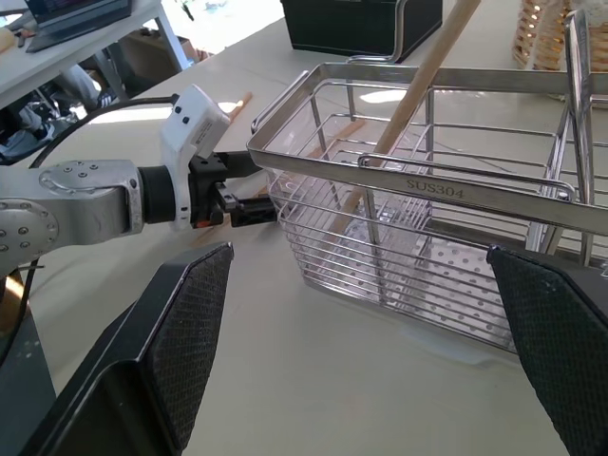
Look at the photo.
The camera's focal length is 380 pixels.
- Is the distance from the camera to the spot at column 360, row 67 greater than the distance to the spot at column 24, row 324?
- No.
- What's the camera's distance to the spot at column 179, row 294?
- 6.8 cm.
- Camera-to-spot at column 150, row 437 range?
- 6.1 cm.
